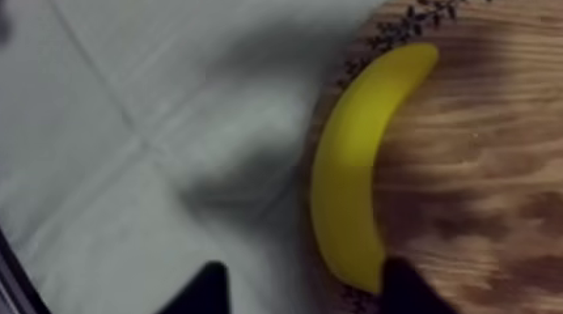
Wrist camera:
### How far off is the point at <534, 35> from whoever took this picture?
About 0.277 metres

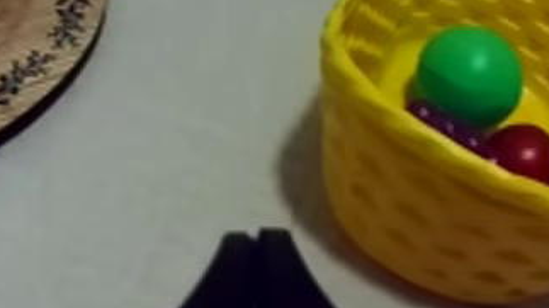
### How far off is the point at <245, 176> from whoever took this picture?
About 0.338 metres

